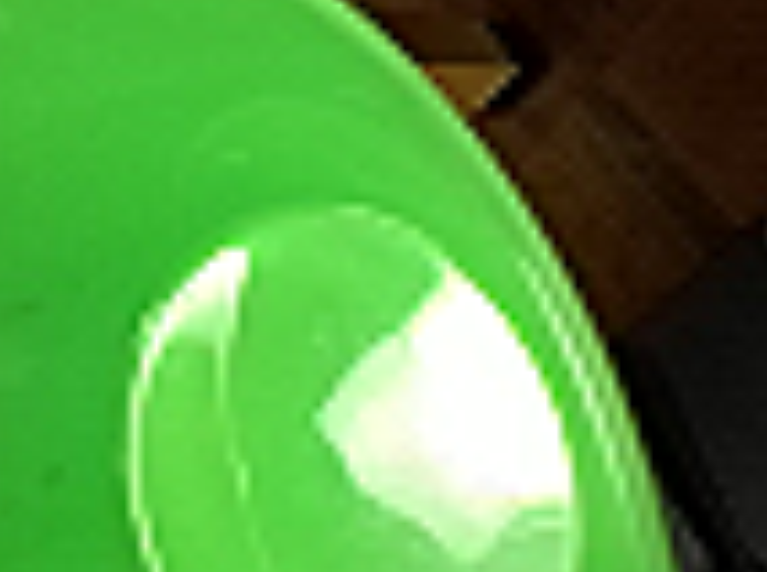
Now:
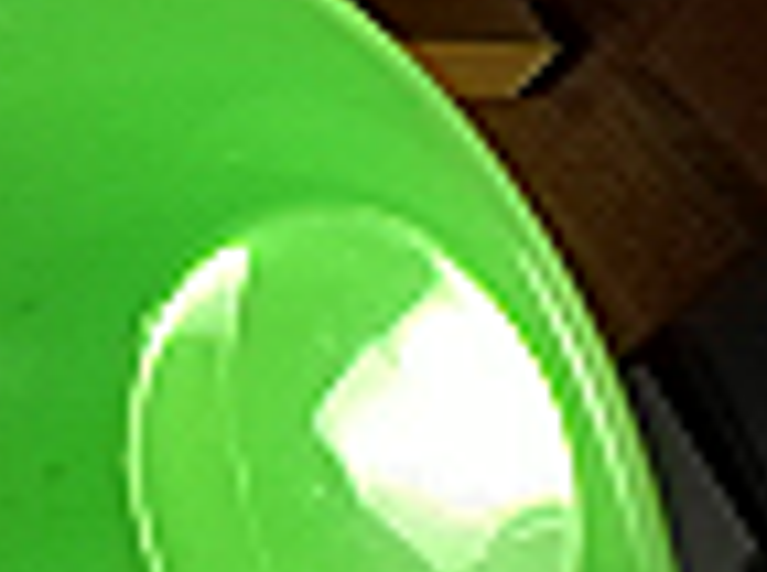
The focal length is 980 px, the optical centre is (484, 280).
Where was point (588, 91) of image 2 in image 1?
[546, 113]
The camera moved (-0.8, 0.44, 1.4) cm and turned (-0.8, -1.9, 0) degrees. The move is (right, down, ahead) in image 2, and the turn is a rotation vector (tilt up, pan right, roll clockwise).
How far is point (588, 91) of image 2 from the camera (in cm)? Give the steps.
In image 1: (546, 113)
Lens distortion: small
With the camera's turn undone = (546, 113) rotated by (0.8, 1.9, 0) degrees = (579, 98)
Disparity in x = 579 - 588 = -9 px, too small to triangulate
Depth by eye ≈ 109.2 cm
